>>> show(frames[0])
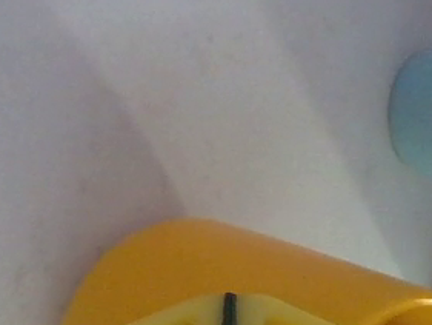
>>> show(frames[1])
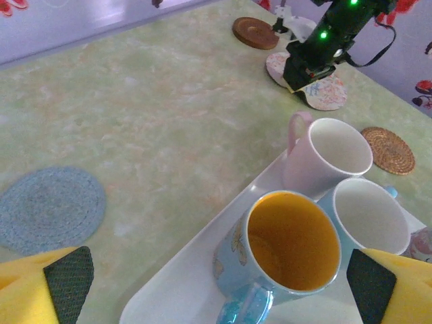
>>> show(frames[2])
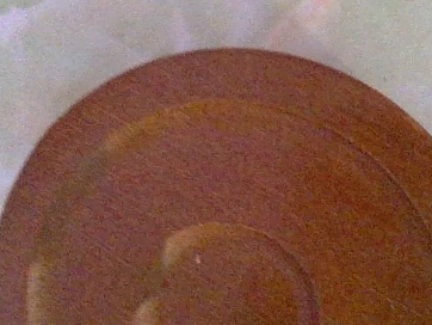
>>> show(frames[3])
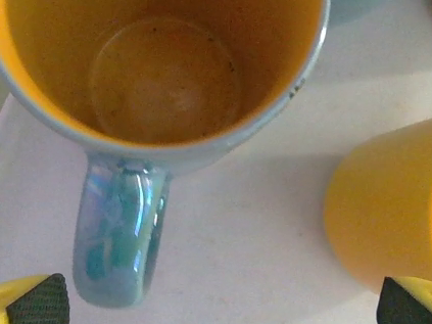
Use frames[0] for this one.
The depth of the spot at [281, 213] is 0.242 m.
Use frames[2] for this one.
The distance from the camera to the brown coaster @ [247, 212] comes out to 0.094 m.
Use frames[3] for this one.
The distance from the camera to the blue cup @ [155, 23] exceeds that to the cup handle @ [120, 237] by 0.097 m.
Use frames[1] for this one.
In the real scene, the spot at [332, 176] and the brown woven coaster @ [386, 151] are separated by 0.265 m, point to point.
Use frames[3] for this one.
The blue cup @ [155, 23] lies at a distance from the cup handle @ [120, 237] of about 0.131 m.
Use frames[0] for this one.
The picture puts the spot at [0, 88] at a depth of 0.168 m.
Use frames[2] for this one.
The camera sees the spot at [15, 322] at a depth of 0.108 m.
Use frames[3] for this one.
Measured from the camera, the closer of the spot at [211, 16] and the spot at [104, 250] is the spot at [104, 250].
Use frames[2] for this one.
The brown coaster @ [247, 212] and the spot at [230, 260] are 0.011 m apart.
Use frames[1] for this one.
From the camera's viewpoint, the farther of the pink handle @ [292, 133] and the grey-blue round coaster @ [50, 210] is the pink handle.
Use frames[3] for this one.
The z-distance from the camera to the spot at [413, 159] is 0.129 m.
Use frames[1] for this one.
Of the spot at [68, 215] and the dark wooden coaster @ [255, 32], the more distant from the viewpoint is the dark wooden coaster @ [255, 32].
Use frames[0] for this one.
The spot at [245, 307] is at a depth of 0.087 m.
